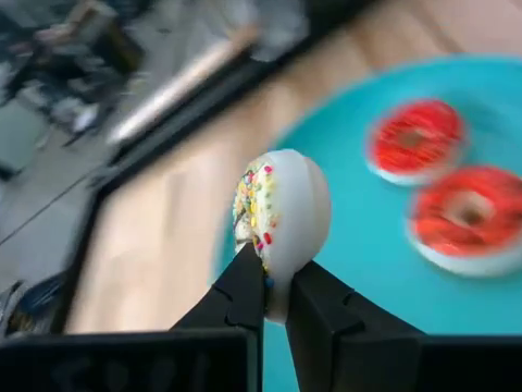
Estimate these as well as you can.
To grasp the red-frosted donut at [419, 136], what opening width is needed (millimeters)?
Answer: 45
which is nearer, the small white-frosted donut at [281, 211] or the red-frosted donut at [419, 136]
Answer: small white-frosted donut
